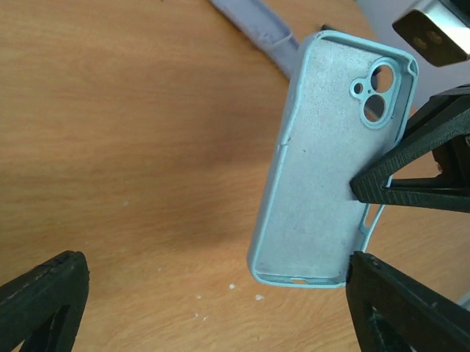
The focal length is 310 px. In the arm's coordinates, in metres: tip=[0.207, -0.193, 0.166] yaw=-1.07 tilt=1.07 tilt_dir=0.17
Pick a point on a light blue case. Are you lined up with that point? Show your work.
Light blue case: at (311, 226)
Where the gripper would land if it went straight down: (103, 307)
Error right in the image ~ 0.094 m
Error up in the image ~ 0.043 m
Image right, in the arm's axes = (cos(yaw), sin(yaw)) = (cos(-1.07), sin(-1.07)) = (0.480, -0.877)
Image up, in the arm's axes = (-sin(yaw), cos(yaw)) = (0.877, 0.480)
Move = error right * image right + error up * image up = 0.094 * (0.480, -0.877) + 0.043 * (0.877, 0.480) = (0.083, -0.062) m
Target = tip + move = (0.207, -0.193) + (0.083, -0.062) = (0.290, -0.255) m
Length of the move = sqrt(0.083**2 + (-0.062)**2) = 0.104 m
Lined up (within 0.02 m)? 0.104 >= 0.02, so no
